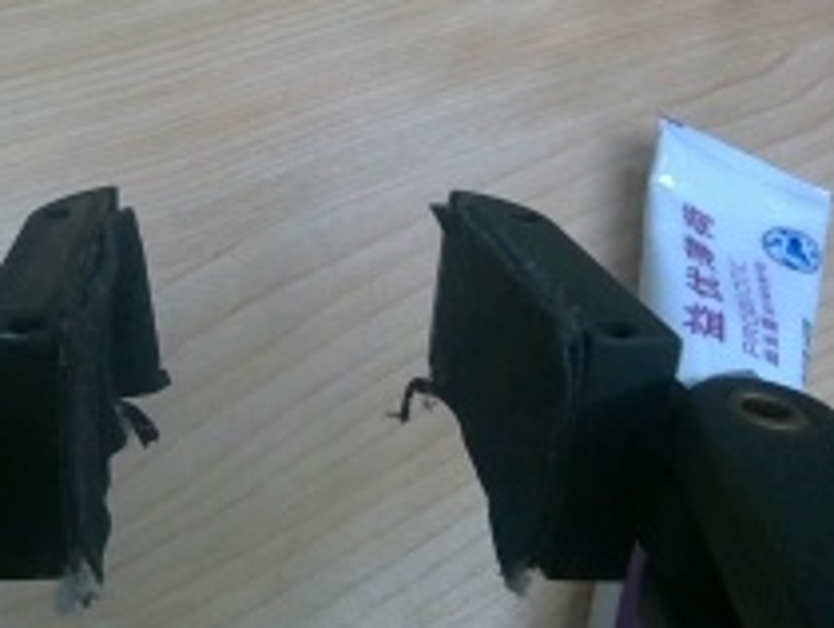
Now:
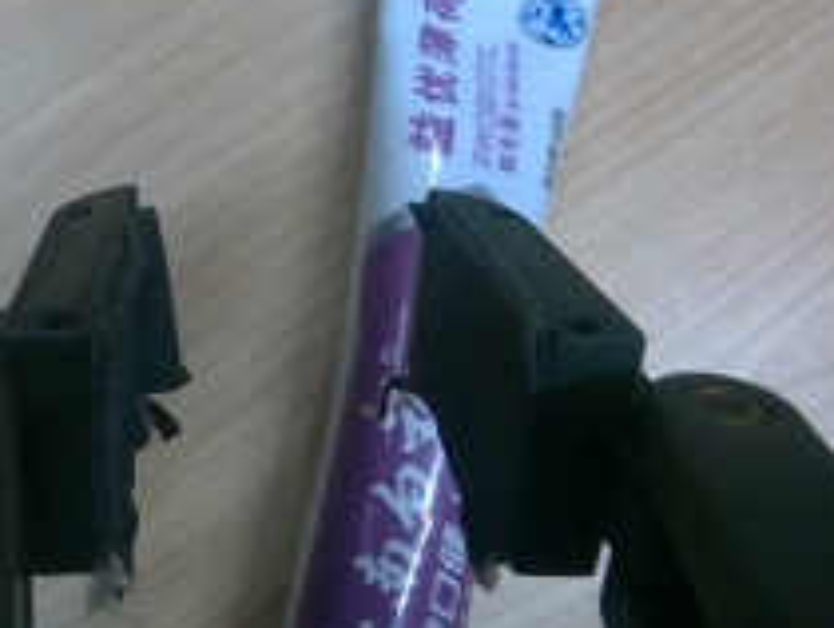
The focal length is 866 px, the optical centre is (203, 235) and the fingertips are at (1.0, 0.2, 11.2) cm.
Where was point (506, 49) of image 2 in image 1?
[754, 266]
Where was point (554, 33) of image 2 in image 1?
[793, 260]
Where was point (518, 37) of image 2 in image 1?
[763, 259]
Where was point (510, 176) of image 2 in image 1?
[775, 369]
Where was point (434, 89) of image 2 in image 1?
[703, 286]
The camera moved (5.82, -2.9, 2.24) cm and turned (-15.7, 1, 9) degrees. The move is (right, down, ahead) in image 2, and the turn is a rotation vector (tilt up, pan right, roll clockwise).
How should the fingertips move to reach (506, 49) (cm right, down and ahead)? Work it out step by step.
Match in image 1: (754, 266)
Lens distortion: small
With the camera's turn undone = (754, 266) rotated by (15.7, -1, -9) degrees = (735, -63)
Disparity in x = 735 - 506 = 229 px
Pixels from centre = 735 - 203 = 532 px
Depth = (focal length * move right - pixels from centre * move ahead) / disparity = (866 * 5.82 - 532 * 2.24) / 229 = (5040.12 - 1191.68) / 229 = 3848.44 / 229 = 16.8 cm
Right of the camera = (x - centre x) * depth / focal length = (506 - 203) * 16.8 / 866 = 5.9 cm
Down from the camera = (y - centre y) * depth / focal length = (49 - 235) * 16.8 / 866 = -3.6 cm
Offset = (right, down, depth) - fingertips = (5.9, -3.6, 16.8) - (1.0, 0.2, 11.2) = (4.9, -3.8, 5.6) cm
Between the fingers? no
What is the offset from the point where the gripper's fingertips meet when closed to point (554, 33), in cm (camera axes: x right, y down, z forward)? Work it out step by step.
Match in image 1: (793, 260)
Lens distortion: small
With the camera's turn undone = (793, 260) rotated by (15.7, -1, -9) degrees = (775, -76)
Disparity in x = 775 - 554 = 221 px
Pixels from centre = 775 - 203 = 572 px
Depth = (focal length * move right - pixels from centre * move ahead) / disparity = (866 * 5.82 - 572 * 2.24) / 221 = (5040.12 - 1281.28) / 221 = 3758.84 / 221 = 17.0 cm
Right of the camera = (x - centre x) * depth / focal length = (554 - 203) * 17.0 / 866 = 6.9 cm
Down from the camera = (y - centre y) * depth / focal length = (33 - 235) * 17.0 / 866 = -4.0 cm
Offset = (right, down, depth) - fingertips = (6.9, -4.0, 17.0) - (1.0, 0.2, 11.2) = (5.9, -4.2, 5.8) cm
Between the fingers? no
